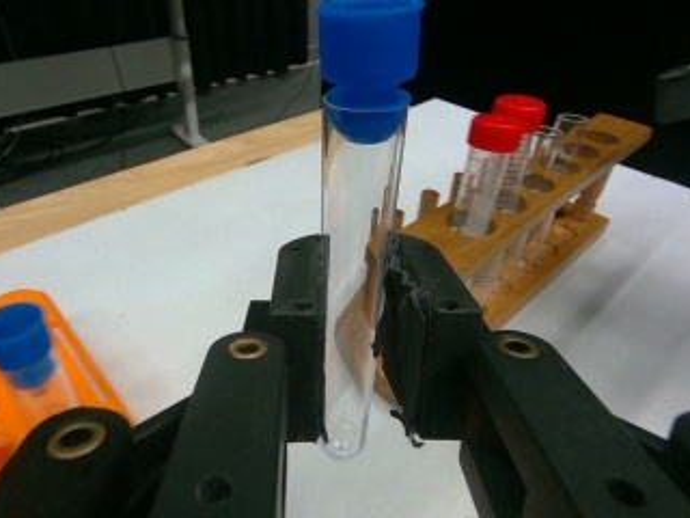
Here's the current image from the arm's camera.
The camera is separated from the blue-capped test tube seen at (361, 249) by 76 mm.
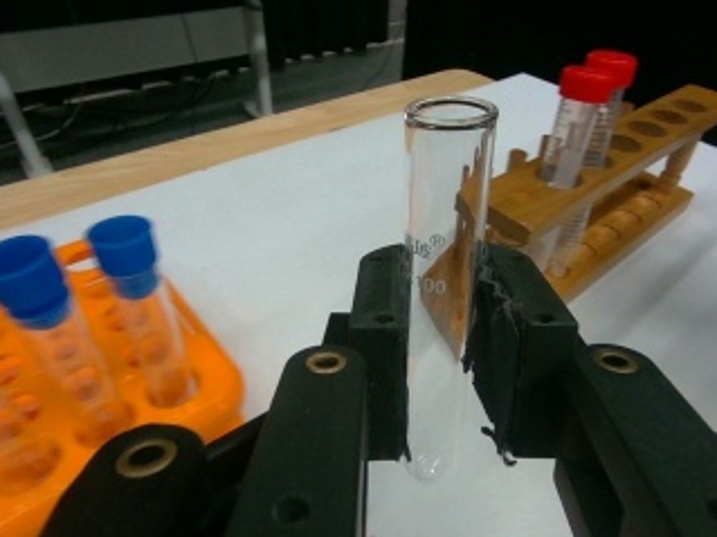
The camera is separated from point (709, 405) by 225 mm.
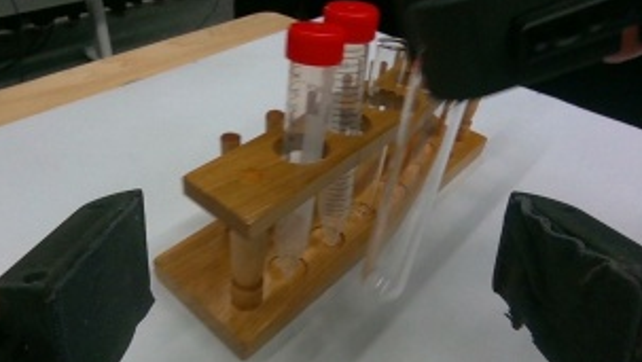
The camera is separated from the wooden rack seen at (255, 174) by 169 mm.
